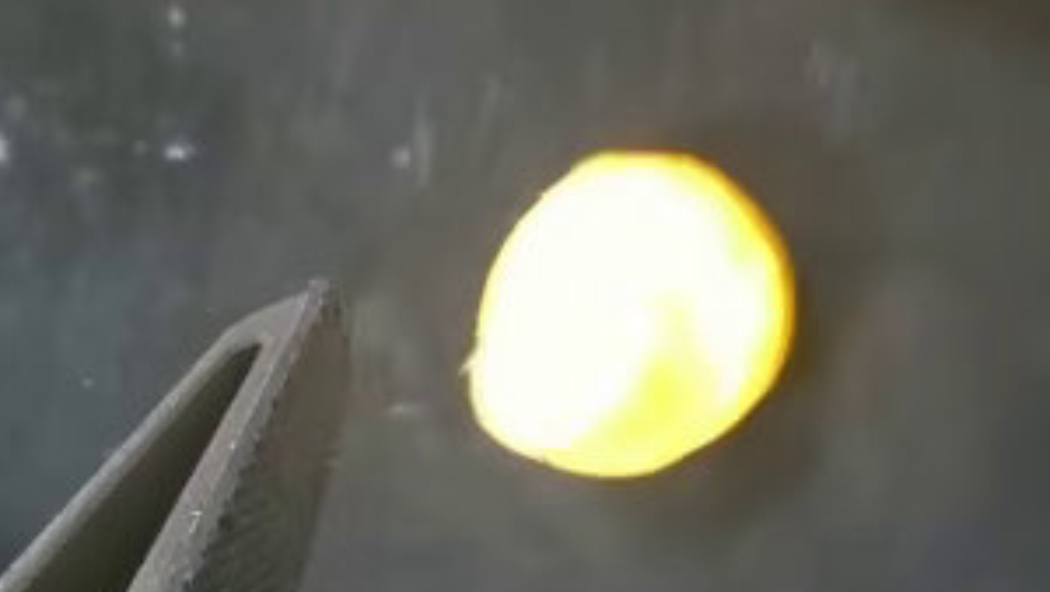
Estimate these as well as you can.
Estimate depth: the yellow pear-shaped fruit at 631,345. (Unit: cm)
22.7 centimeters

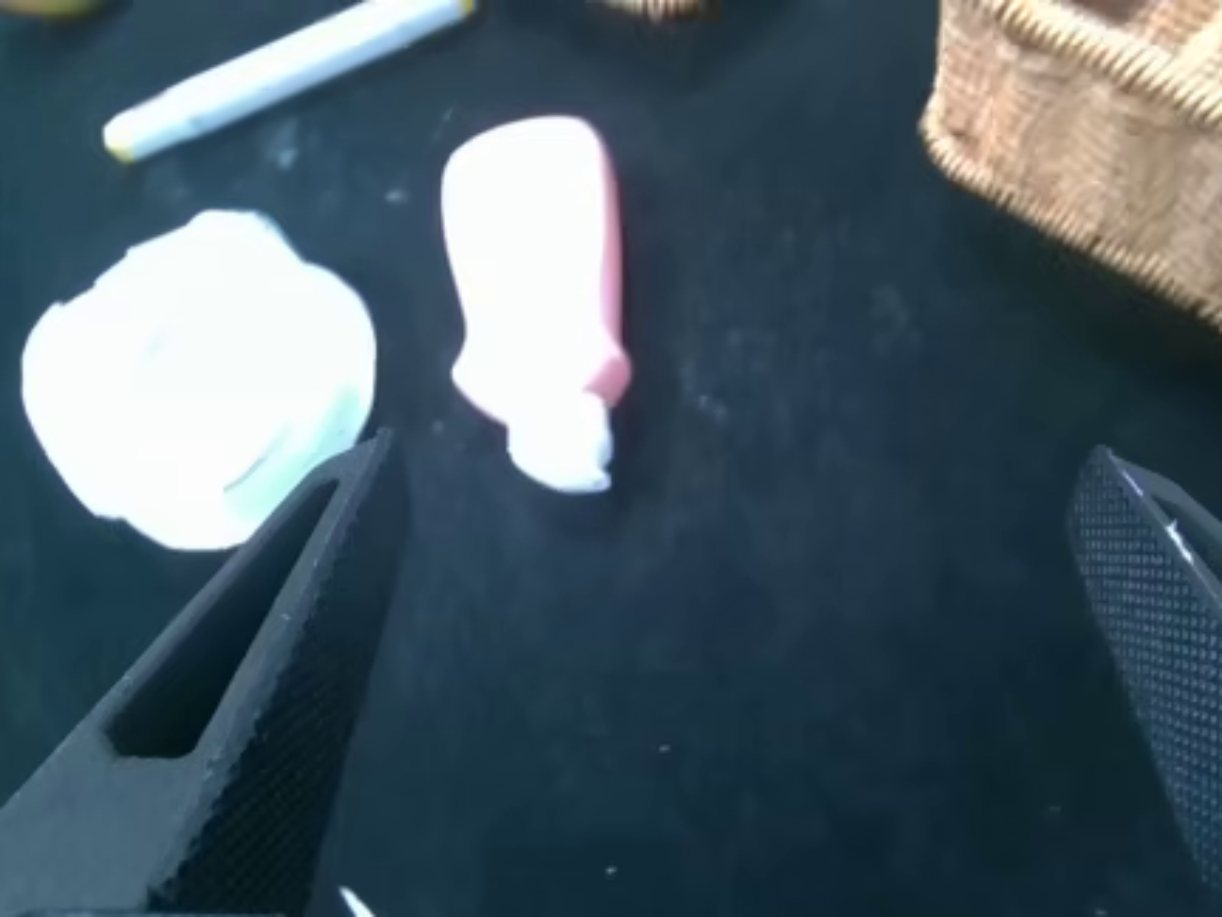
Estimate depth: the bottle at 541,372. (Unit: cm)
25.6 centimeters

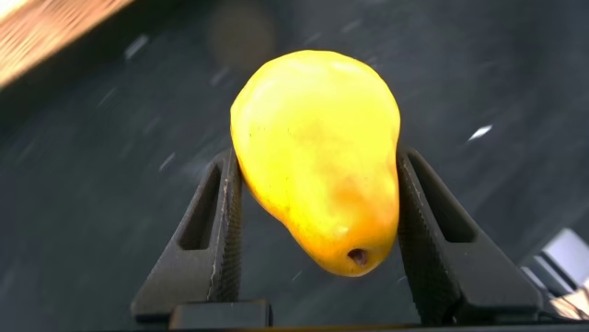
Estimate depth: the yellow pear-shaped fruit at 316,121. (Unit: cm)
8.8 centimeters

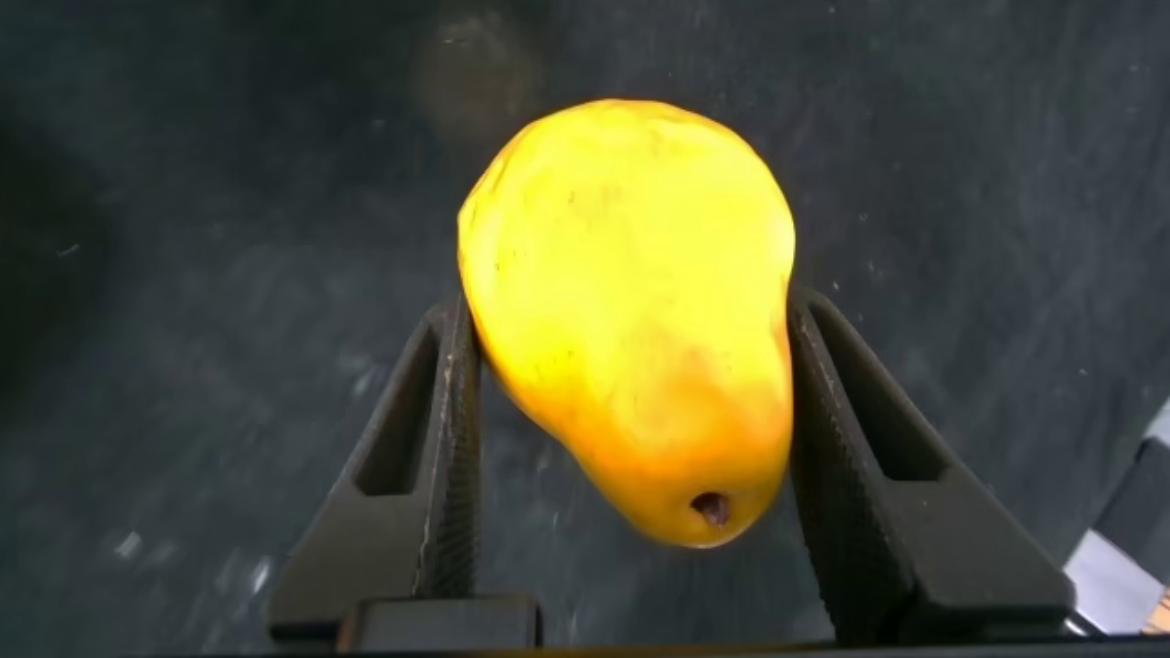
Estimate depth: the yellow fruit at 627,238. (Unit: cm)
8.9 centimeters

